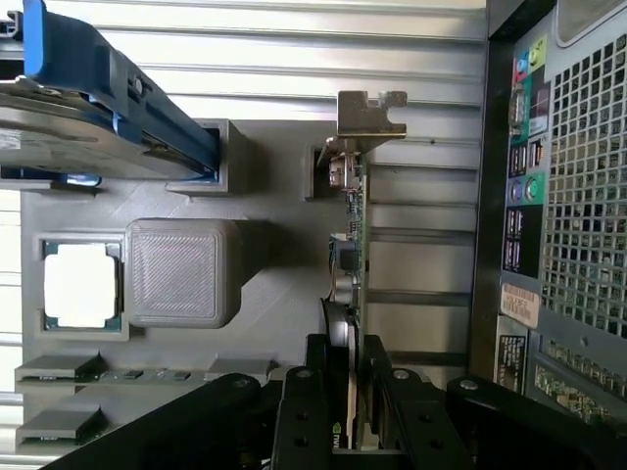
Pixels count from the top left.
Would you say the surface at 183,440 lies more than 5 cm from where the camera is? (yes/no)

yes

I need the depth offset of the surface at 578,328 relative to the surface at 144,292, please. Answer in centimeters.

6.1

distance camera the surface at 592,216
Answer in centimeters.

15.3

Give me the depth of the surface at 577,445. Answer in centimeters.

7.7

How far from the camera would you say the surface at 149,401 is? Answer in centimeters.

23.7

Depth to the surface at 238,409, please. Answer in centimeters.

9.4

